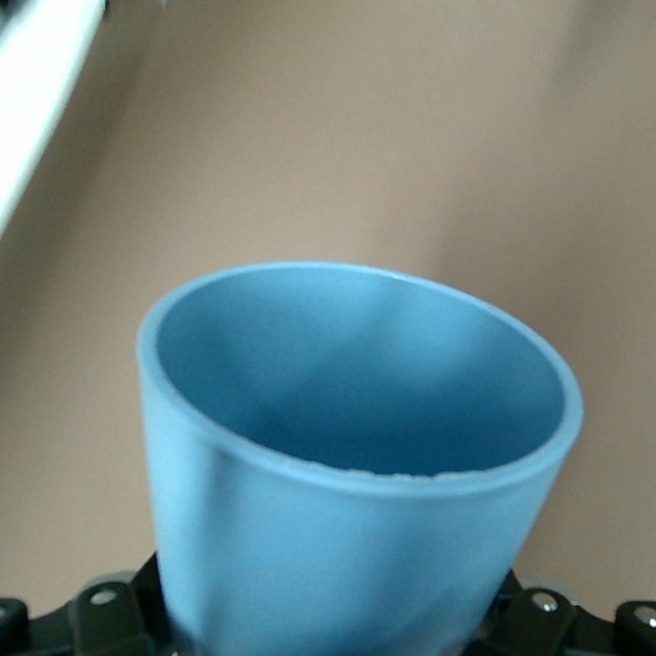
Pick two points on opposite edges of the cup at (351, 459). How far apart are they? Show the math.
Physical size ≈ 9.7 cm
Endpoints: (146, 459), (562, 459)
Size in pixels = 562 − 146 = 416 px
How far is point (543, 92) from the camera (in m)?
0.465
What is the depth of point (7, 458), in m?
0.447
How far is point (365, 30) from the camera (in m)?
0.463
